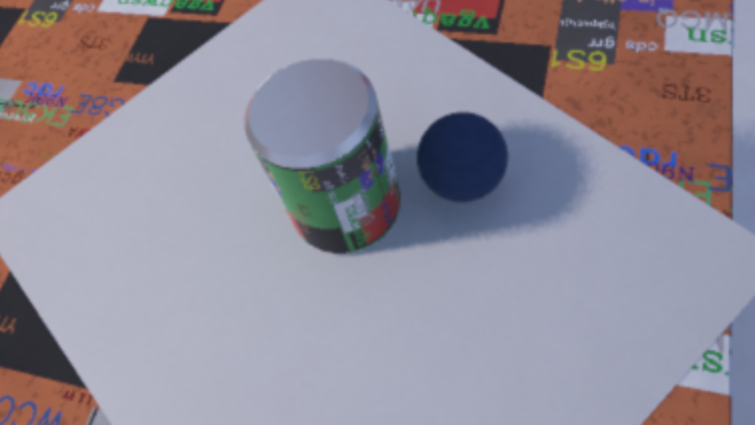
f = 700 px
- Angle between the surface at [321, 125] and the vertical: 90°
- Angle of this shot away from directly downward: 31°
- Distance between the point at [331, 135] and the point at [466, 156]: 9 centimetres
